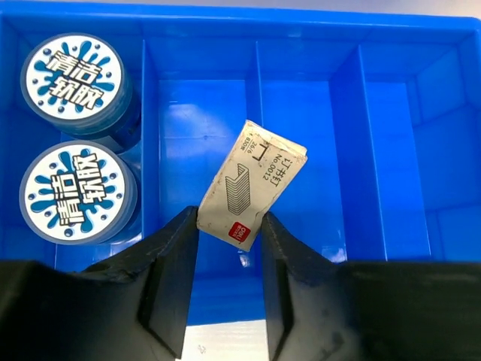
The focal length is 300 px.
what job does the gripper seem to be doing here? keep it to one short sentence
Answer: it seems to be sorting items in a divided tray.
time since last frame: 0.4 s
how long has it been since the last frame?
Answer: 0.4 seconds
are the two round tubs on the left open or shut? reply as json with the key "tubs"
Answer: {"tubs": "shut"}
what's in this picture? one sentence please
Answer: a dark two-fingered gripper holds a small, pale staple box over a blue divided tray that has two round tubs with blue and white lids in its left section.
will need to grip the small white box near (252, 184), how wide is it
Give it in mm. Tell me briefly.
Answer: Somewhere near 29 mm.
